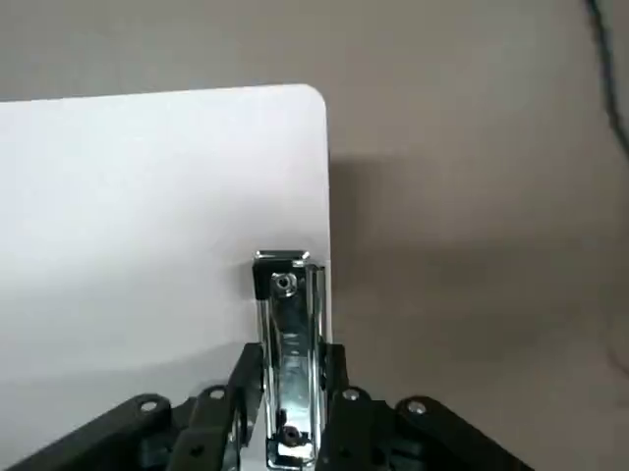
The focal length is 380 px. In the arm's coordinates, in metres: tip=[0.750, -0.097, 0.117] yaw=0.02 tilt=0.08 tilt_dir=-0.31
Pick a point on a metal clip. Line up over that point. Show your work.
Metal clip: pixel (287, 323)
Spot straight below the gripper: (296, 364)
Gap right in the picture ≈ -0.004 m
Gap up in the picture ≈ 0.020 m
Picture right, in the arm's axes = (cos(yaw), sin(yaw)) = (cos(0.02), sin(0.02)) = (1.000, 0.020)
Picture up, in the arm's axes = (-sin(yaw), cos(yaw)) = (-0.020, 1.000)
Move = gap right * picture right + gap up * picture up = -0.004 * (1.000, 0.020) + 0.020 * (-0.020, 1.000) = (-0.004, 0.020) m
Target = tip + move = (0.750, -0.097) + (-0.004, 0.020) = (0.746, -0.077) m
Distance to move = sqrt((-0.004)^2 + 0.020^2) = 0.02040 m
Lined up before the move (within 0.02 m)? 0.02040 >= 0.02, so no
